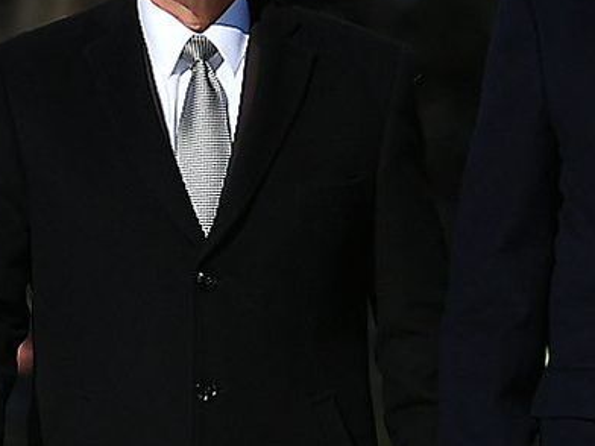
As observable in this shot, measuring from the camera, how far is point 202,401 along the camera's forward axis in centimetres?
874

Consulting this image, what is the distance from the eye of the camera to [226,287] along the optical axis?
8743 mm

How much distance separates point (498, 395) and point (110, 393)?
80cm

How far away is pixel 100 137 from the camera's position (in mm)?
8861

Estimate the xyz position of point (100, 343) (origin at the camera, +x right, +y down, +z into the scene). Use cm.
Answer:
(-28, 17, 878)

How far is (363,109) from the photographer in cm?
905

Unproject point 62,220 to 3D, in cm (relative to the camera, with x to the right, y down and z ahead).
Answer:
(-34, 0, 885)

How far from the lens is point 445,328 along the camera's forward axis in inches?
329

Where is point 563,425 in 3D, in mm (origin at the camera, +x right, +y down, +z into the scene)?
(356, 271, 8146)

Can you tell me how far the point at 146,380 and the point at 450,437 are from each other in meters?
0.67

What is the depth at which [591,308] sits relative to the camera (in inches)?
319

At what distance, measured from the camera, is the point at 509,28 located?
8396 mm

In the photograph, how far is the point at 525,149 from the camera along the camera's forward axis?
822cm

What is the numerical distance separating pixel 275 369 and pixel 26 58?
68 cm

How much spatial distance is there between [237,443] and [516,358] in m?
0.69

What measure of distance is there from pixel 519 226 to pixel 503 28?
0.36m

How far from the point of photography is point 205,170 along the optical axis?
29.0ft
